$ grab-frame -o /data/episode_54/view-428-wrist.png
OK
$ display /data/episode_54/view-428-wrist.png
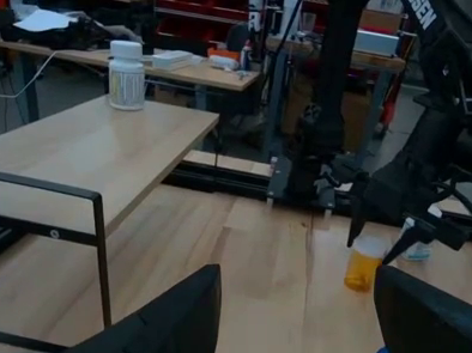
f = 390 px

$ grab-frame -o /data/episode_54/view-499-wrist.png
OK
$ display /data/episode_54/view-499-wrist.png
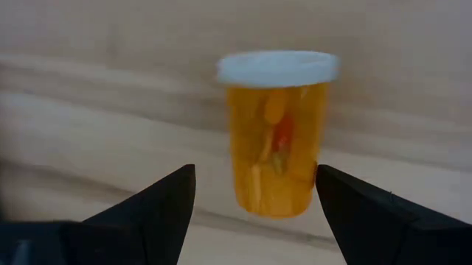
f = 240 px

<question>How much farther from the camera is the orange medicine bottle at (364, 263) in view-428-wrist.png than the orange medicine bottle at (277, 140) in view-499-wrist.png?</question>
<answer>16 inches</answer>
